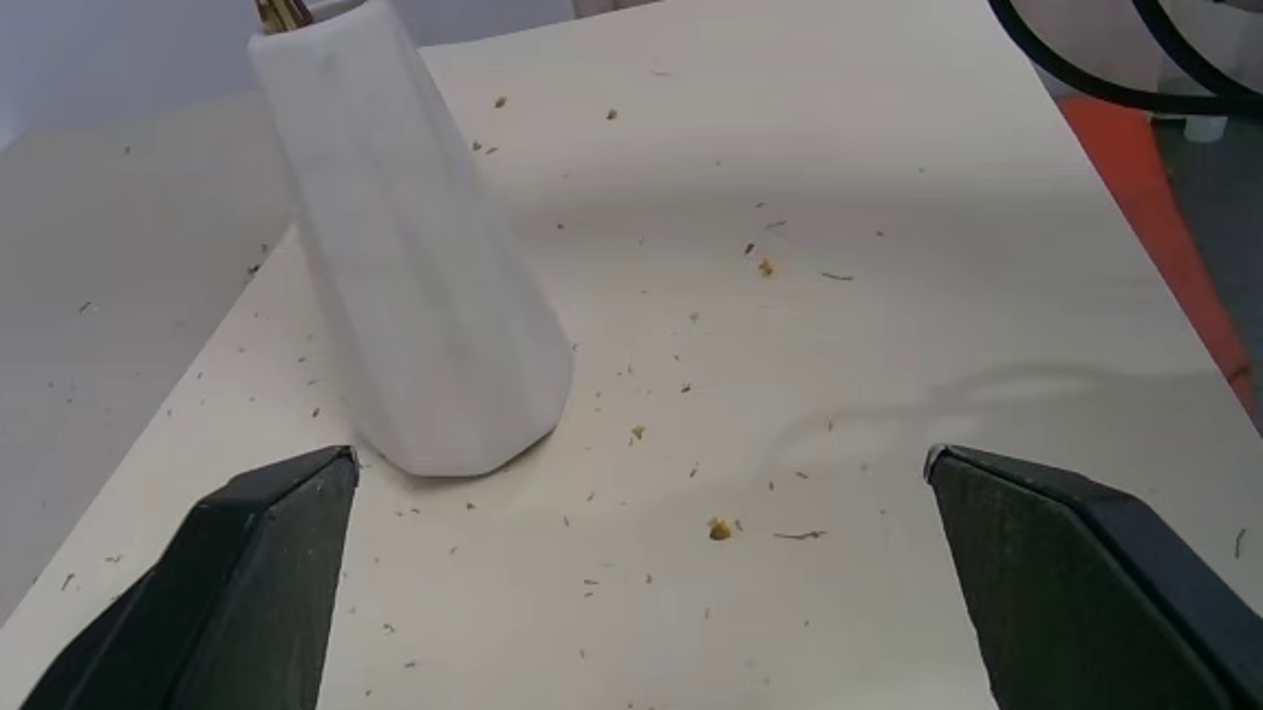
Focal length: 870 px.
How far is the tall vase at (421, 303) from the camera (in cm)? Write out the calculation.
Physical size ≈ 13.8 cm
Endpoints: (286, 33), (501, 463)
Size in the image = √((501 - 286)² + (463 - 33)²) = 481 px
Depth = focal length · physical size / size in the image = 870 · 13.8 / 481 = 25.0 cm
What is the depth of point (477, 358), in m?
0.26
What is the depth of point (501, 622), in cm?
24.6
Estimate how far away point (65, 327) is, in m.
0.47
